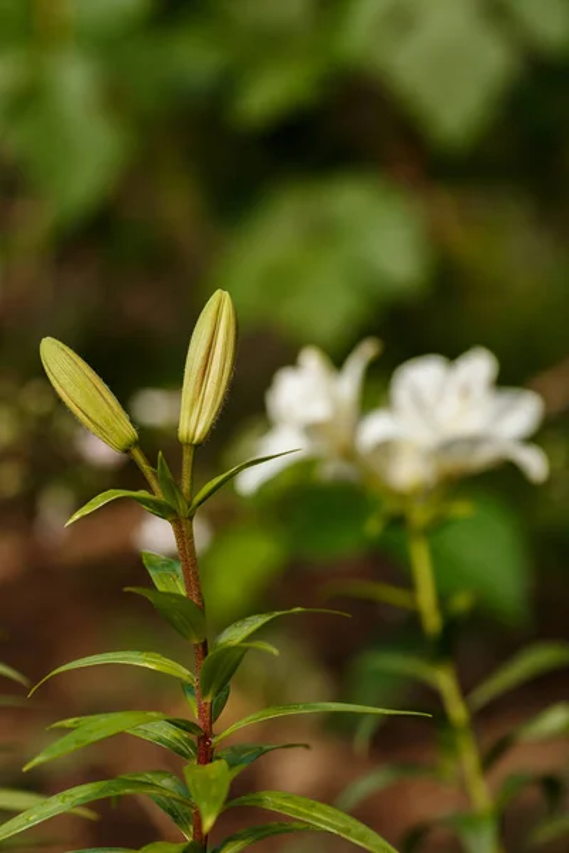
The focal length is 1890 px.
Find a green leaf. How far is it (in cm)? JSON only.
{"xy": [309, 708], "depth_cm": 80.2}
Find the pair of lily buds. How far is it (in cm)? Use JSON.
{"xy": [194, 390], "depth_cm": 79.9}
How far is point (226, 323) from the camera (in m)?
0.791
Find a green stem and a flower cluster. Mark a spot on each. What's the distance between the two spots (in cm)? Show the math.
Green stem: at (197, 597), depth ≈ 79.0 cm
Flower cluster: at (406, 428), depth ≈ 127.2 cm
Difference across the image ≈ 13.8 cm
Depth difference = 127.2 − 79.0 = 48.2 cm
Distance = √(difference across the image² + depth difference²) = √(13.8² + 48.2²) = 50.1 cm
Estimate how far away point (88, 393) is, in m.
0.787
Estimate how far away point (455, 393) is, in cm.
127.2
